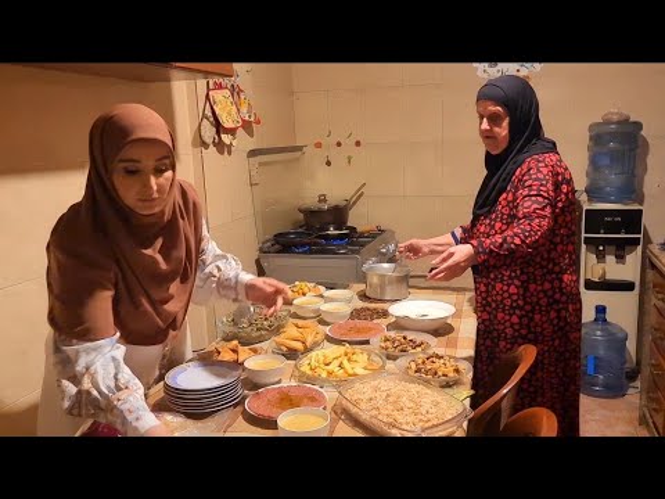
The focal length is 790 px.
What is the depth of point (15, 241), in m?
2.525
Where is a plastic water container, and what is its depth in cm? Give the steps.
Position in the image: (603, 356)
Endpoints: (601, 305), (606, 397)
Size in the image = √((606 − 601)² + (397 − 305)²) = 92 px
Actual size ≈ 46.7 cm
Depth = focal length × actual size / size in the image = 790 × 46.7 / 92 = 401.0 cm
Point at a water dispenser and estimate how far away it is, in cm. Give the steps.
Position in the image: (613, 264)
Endpoints: (607, 204), (631, 366)
Size in the image = √((631 − 607)² + (366 − 204)²) = 164 px
Actual size ≈ 82.8 cm
Depth = focal length × actual size / size in the image = 790 × 82.8 / 164 = 398.9 cm
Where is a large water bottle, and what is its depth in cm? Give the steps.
Position in the image: (613, 158)
Endpoints: (608, 201), (617, 111)
Size in the image = √((617 − 608)² + (201 − 111)²) = 90 px
Actual size ≈ 47.2 cm
Depth = focal length × actual size / size in the image = 790 × 47.2 / 90 = 414.3 cm
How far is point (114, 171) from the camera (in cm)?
234.1
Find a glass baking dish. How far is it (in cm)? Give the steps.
Position in the image: (399, 406)
Endpoints: (338, 398), (470, 416)
Size in the image = √((470 − 338)² + (416 − 398)²) = 133 px
Actual size ≈ 38.9 cm
Depth = focal length × actual size / size in the image = 790 × 38.9 / 133 = 231.1 cm
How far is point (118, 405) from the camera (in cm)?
217.1
